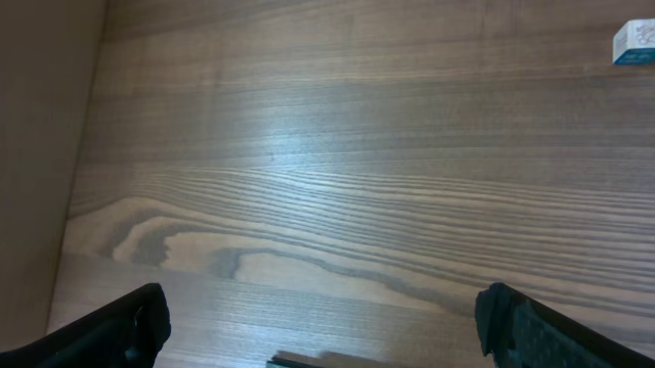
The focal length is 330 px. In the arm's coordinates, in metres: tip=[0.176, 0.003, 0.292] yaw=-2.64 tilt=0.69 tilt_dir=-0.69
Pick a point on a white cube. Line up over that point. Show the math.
White cube: pixel (636, 36)
Where the gripper would land: (404, 259)
Error right in the picture ≈ 0.231 m
Error up in the picture ≈ 0.220 m
Picture right, in the arm's axes = (cos(yaw), sin(yaw)) = (cos(-2.64), sin(-2.64)) = (-0.877, -0.481)
Picture up, in the arm's axes = (-sin(yaw), cos(yaw)) = (0.481, -0.877)
Move = error right × picture right + error up × picture up = 0.231 × (-0.877, -0.481) + 0.220 × (0.481, -0.877) = (-0.097, -0.304) m
Target = tip + move = (0.176, 0.003) + (-0.097, -0.304) = (0.079, -0.301) m
Length of the move = √((-0.097)² + (-0.304)²) = 0.319 m
Already lined up (within 0.02 m)? 0.319 ≥ 0.02, so no
